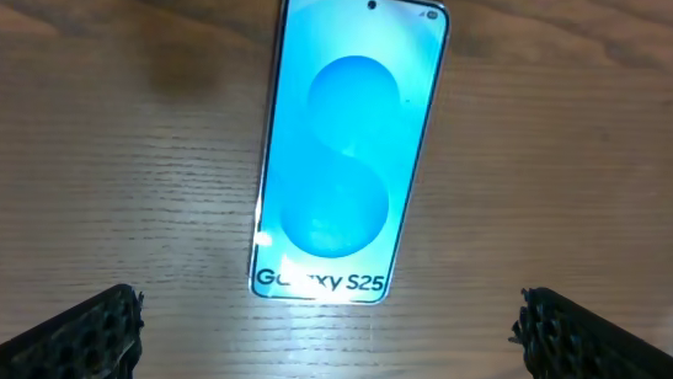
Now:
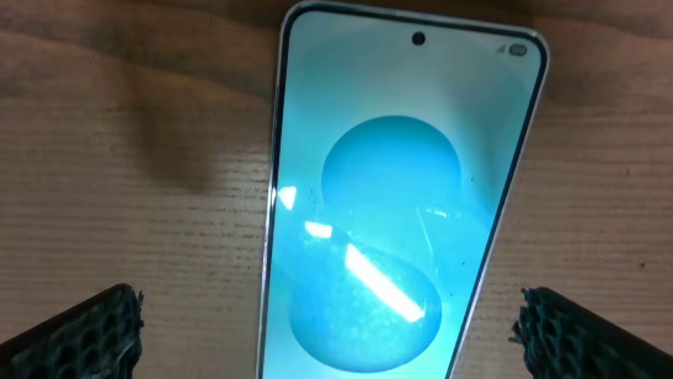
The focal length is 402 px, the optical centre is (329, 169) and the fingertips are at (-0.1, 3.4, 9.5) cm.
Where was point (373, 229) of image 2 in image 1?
[342, 140]
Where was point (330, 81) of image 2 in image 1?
[315, 30]
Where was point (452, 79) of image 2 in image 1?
[392, 32]
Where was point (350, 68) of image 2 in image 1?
[328, 22]
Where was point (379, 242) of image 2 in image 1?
[346, 150]
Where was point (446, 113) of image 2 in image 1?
[389, 55]
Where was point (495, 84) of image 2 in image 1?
[418, 37]
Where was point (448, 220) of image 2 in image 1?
[391, 132]
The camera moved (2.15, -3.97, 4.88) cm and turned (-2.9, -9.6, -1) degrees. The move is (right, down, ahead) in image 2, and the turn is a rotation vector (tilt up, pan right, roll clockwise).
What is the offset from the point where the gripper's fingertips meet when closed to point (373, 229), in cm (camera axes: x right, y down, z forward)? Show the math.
In image 1: (342, 140)
Lens distortion: small
Without the rotation = (342, 140) rotated by (2.9, 9.6, 1) degrees = (411, 119)
Shift in y = 119 − 229 = -110 px
Pixels from centre = 119 − 169 = -50 px
Depth = (focal length × move down − pixels from centre × move ahead) / shift = (402 × (-3.97) − (-50) × 4.88) / (-110) = (-1595.94 − (-244)) / (-110) = -1351.94 / (-110) = 12.3 cm
Right of the camera = (x − centre x) × depth / focal length = (373 − 329) × 12.3 / 402 = 1.3 cm
Down from the camera = (y − centre y) × depth / focal length = (229 − 169) × 12.3 / 402 = 1.8 cm
Offset = (right, down, depth) − fingertips = (1.3, 1.8, 12.3) − (-0.1, 3.4, 9.5) = (1.4, -1.6, 2.8) cm
Between the fingers? no
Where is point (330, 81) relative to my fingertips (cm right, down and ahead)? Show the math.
In image 1: (315, 30)
Lens distortion: small
Without the rotation = (315, 30) rotated by (2.9, 9.6, 1) degrees = (386, 6)
Shift in y = 6 − 81 = -75 px
Pixels from centre = 6 − 169 = -163 px
Depth = (focal length × move down − pixels from centre × move ahead) / shift = (402 × (-3.97) − (-163) × 4.88) / (-75) = (-1595.94 − (-795.44)) / (-75) = -800.5 / (-75) = 10.7 cm
Right of the camera = (x − centre x) × depth / focal length = (330 − 329) × 10.7 / 402 = 0.0 cm
Down from the camera = (y − centre y) × depth / focal length = (81 − 169) × 10.7 / 402 = -2.3 cm
Offset = (right, down, depth) − fingertips = (0.0, -2.3, 10.7) − (-0.1, 3.4, 9.5) = (0.1, -5.7, 1.2) cm
Between the fingers? no
